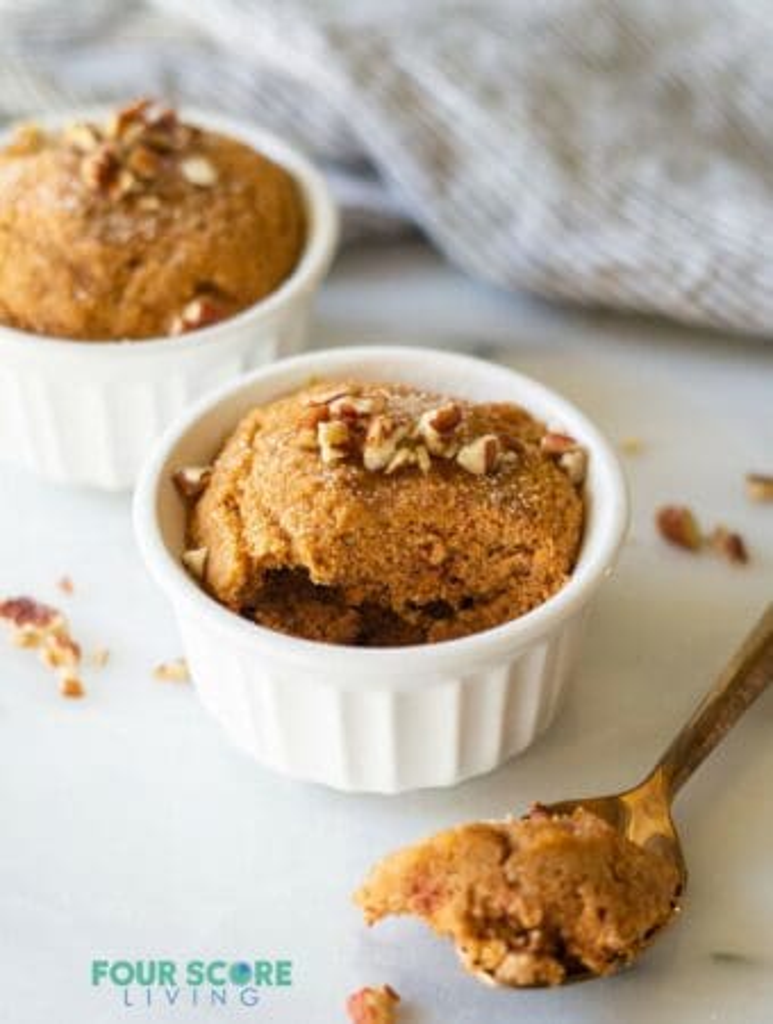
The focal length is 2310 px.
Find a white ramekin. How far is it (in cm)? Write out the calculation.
Location: (380, 686)
Edges: (135, 508), (562, 686)
Span in the image = √((562 − 135)² + (686 − 508)²) = 463 px
Actual span ≈ 8.6 cm
Distance from the camera = focal length × actual span ÷ span in the image = 2310 × 8.6 ÷ 463 = 42.9 cm
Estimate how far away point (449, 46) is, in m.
0.58
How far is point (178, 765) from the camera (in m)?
0.45
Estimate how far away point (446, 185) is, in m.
0.57
